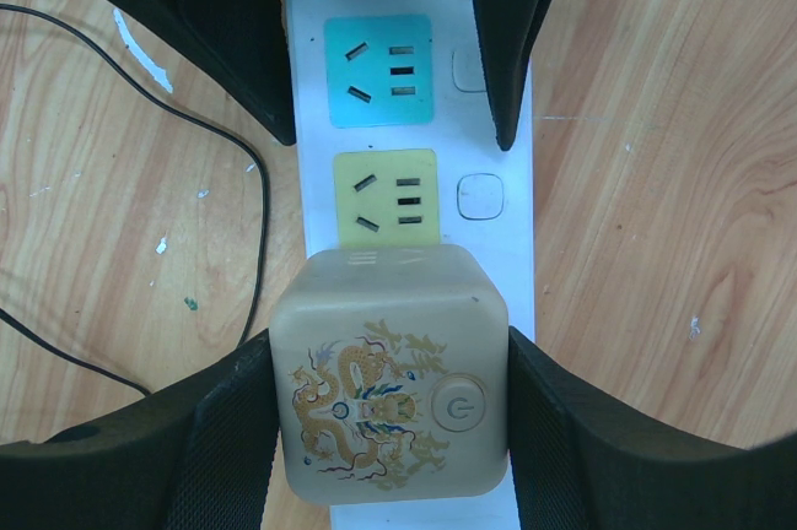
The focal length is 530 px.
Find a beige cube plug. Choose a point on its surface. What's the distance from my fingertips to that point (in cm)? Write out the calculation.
Where the fingertips would meet: at (394, 339), depth ~ 14.9 cm
Beige cube plug: at (388, 318), depth ~ 12.1 cm
Ahead = object depth - fingertip depth = 12.1 - 14.9 = -2.8 cm
Right of the fingertips ~ 0.0 cm
Down from the fingertips ~ -0.8 cm
Distance = sqrt(ahead**2 + right**2 + down**2) = sqrt((-2.8)**2 + 0.0**2 + (-0.8)**2) = 2.9 cm
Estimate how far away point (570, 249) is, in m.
0.212
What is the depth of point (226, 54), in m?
0.147
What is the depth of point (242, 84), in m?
0.155
